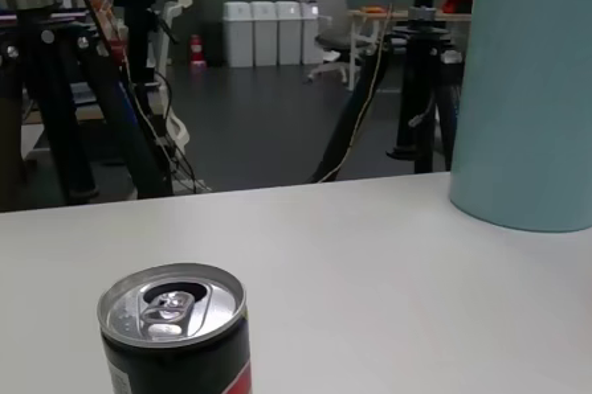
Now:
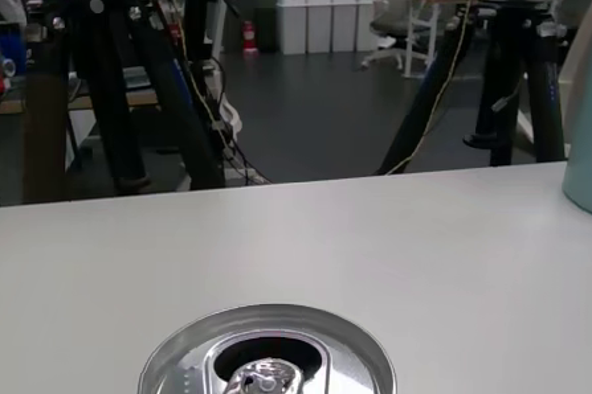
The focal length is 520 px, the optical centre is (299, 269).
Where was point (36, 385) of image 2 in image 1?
[12, 351]
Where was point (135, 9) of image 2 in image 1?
[83, 39]
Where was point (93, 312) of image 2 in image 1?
[55, 298]
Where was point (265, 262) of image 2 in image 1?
[198, 256]
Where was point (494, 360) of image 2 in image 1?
[368, 321]
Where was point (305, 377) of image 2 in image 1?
[195, 299]
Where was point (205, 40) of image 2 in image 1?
[148, 65]
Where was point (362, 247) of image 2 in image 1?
[278, 243]
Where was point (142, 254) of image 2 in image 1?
[94, 252]
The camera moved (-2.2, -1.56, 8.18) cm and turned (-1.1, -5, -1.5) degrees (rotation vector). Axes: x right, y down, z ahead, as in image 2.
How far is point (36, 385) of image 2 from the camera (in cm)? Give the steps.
In image 1: (12, 351)
Lens distortion: small
Without the rotation = (12, 351) rotated by (1.1, 5, 1.5) degrees = (67, 331)
Parallax in y = 331 − 385 = -54 px
Pixels from centre = 331 − 269 = 62 px
Depth = (focal length × move down − pixels from centre × move ahead) ÷ parallax = (520 × (-1.56) − 62 × 8.18) ÷ (-54) = (-811.2 − 507.16) ÷ (-54) = -1318.36 ÷ (-54) = 24.4 cm
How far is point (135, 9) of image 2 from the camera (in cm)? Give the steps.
In image 1: (83, 39)
Lens distortion: small
Without the rotation = (83, 39) rotated by (1.1, 5, 1.5) degrees = (139, 29)
Parallax in y = 29 − 9 = 20 px
Pixels from centre = 29 − 269 = -240 px
Depth = (focal length × move down − pixels from centre × move ahead) ÷ parallax = (520 × (-1.56) − (-240) × 8.18) ÷ 20 = (-811.2 − (-1963.2)) ÷ 20 = 1152 ÷ 20 = 57.6 cm
